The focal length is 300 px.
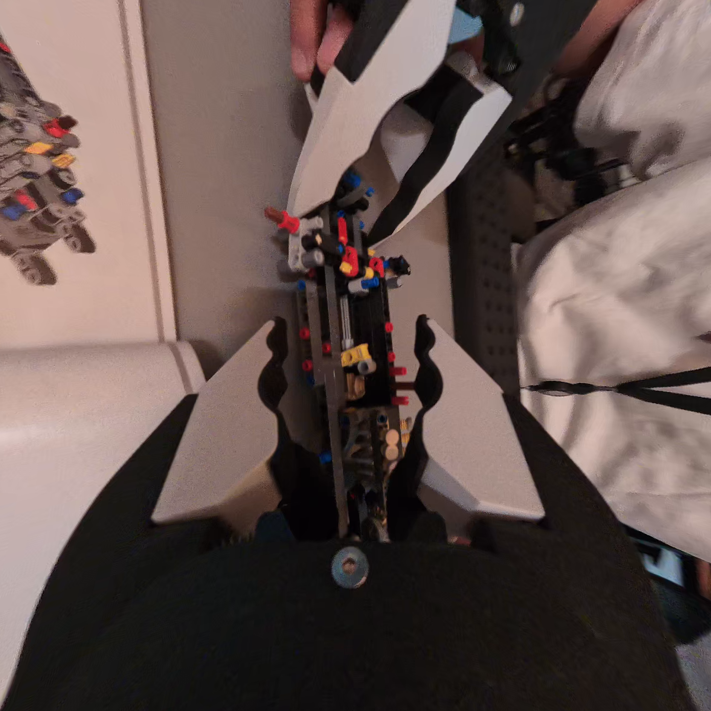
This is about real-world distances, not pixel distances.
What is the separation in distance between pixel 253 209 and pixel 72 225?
78 millimetres

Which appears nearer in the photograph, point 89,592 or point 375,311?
point 89,592

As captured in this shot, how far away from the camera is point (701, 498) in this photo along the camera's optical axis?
27.3 cm

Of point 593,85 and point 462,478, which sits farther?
point 593,85

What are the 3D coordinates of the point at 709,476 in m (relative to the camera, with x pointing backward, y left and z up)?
(-0.267, -0.311, -0.107)

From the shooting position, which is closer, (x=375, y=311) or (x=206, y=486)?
(x=206, y=486)

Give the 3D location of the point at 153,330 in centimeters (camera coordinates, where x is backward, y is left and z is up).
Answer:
(-12.7, 8.5, 1.1)

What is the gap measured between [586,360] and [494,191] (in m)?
0.210

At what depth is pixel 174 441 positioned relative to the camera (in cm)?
7.6

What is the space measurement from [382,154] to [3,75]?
7.94 inches

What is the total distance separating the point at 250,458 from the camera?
72 millimetres

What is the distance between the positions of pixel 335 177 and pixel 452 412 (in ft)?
0.376

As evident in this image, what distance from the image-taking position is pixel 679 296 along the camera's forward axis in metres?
0.279

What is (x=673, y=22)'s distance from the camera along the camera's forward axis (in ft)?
0.761

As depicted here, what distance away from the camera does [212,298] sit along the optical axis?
14.7 centimetres

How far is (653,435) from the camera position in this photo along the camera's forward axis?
0.301 meters

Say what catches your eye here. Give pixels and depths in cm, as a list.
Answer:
- open manual (52, 214): 11.0 cm
- dark studded mat (478, 292): 27.8 cm
- worktop (224, 159): 15.5 cm
- long lego model (345, 347): 16.8 cm

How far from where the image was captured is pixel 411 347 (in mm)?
243
